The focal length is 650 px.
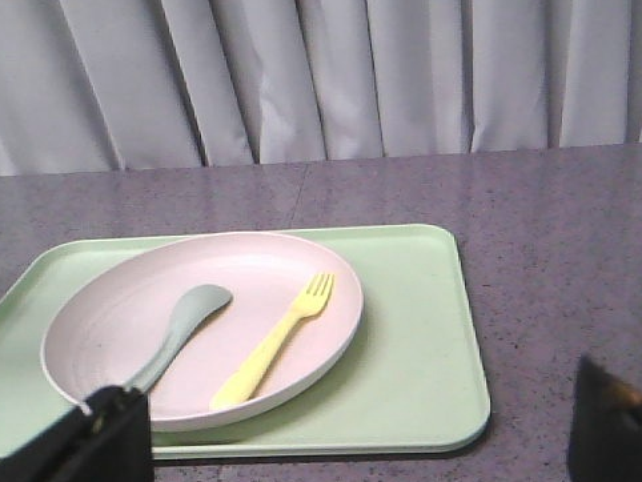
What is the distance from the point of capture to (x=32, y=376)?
479mm

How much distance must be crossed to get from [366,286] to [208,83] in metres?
0.356

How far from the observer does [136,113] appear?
0.787 m

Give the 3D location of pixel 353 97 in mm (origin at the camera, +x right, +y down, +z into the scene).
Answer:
(38, -166, 760)

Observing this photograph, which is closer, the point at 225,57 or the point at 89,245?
the point at 89,245

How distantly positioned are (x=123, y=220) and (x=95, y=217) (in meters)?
0.034

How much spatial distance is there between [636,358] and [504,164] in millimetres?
345

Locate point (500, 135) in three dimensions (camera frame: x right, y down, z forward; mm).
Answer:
(211, -124, 767)

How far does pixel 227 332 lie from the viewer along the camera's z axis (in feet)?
1.615

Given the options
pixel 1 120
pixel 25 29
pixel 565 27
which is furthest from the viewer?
pixel 1 120

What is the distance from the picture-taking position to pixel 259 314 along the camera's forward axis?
50.9 centimetres

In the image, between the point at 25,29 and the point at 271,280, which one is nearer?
the point at 271,280

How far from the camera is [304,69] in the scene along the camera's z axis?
2.476 ft

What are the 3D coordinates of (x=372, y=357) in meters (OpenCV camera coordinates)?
(0.036, 0.081, 0.456)

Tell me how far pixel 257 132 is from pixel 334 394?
0.454 meters

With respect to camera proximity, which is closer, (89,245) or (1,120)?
(89,245)

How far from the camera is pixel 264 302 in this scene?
1.707 feet

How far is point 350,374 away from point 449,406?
71 mm

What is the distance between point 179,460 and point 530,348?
0.799ft

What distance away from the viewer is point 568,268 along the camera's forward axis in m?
0.534

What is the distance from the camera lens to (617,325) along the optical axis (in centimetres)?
46.4

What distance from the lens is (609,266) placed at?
20.88 inches

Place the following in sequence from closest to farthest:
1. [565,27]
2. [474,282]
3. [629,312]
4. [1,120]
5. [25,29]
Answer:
[629,312], [474,282], [565,27], [25,29], [1,120]
